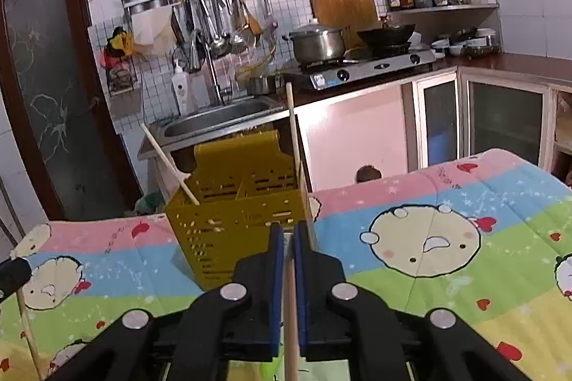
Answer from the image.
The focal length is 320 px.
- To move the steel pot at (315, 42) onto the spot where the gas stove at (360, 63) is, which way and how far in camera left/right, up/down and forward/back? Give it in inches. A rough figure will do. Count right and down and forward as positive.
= (+8, +4, +0)
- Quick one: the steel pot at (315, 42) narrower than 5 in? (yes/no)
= no
